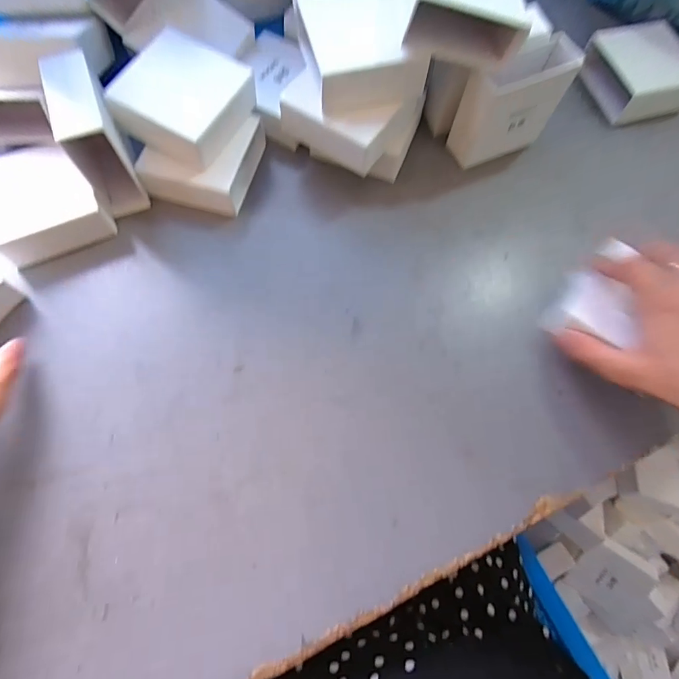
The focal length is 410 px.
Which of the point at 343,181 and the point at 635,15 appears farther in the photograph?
the point at 635,15

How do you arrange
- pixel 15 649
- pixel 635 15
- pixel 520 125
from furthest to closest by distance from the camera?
pixel 635 15 → pixel 520 125 → pixel 15 649

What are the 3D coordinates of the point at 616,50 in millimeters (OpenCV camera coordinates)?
(291, -304, 434)

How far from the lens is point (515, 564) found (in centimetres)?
45.0

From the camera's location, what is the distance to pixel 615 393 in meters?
0.331

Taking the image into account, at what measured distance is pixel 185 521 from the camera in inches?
12.07

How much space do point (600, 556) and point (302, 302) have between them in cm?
61.1

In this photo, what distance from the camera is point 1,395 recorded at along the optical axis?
0.995 feet

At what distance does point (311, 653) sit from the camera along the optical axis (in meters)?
0.281

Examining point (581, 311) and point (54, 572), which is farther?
point (581, 311)

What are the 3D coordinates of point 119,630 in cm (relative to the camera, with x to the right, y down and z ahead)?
(-15.0, 19.8, 28.1)

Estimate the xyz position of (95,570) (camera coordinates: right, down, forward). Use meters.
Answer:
(-0.173, 0.164, 0.294)

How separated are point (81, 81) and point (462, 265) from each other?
35.4 centimetres

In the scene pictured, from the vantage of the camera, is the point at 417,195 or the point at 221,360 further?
the point at 417,195

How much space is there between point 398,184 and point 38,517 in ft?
1.369

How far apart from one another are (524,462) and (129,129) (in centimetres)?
44.4

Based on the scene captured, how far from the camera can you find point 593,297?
341 millimetres

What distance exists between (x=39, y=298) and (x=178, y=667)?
31.1 cm

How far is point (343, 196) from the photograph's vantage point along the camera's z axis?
415 mm

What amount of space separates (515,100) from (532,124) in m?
0.051

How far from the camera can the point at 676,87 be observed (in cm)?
42.9

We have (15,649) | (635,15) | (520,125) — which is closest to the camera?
(15,649)

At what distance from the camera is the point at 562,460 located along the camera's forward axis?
0.336 metres
